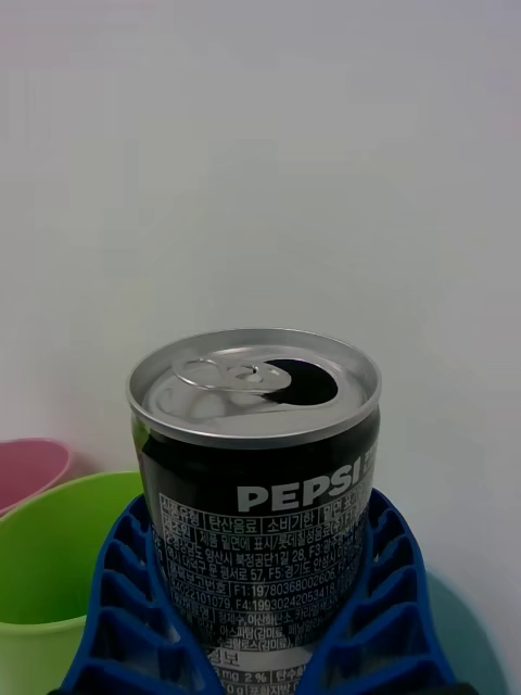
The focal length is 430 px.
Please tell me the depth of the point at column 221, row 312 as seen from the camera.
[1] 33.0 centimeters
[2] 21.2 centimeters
1
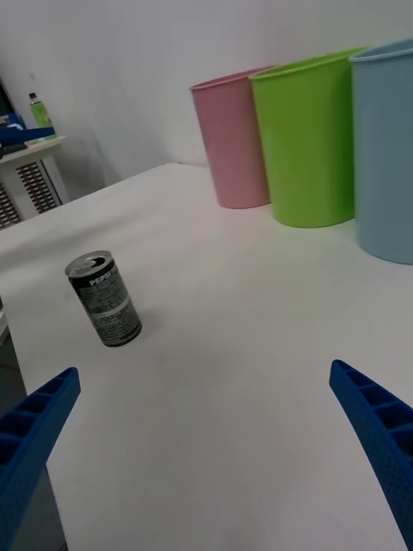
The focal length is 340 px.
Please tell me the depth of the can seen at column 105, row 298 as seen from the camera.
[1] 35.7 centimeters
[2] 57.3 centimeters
1
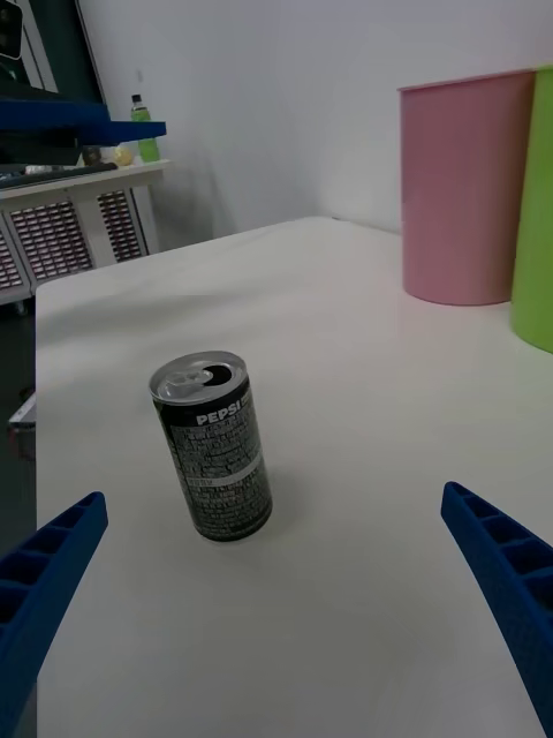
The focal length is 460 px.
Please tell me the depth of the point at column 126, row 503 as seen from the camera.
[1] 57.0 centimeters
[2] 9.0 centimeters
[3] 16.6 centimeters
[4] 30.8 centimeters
4
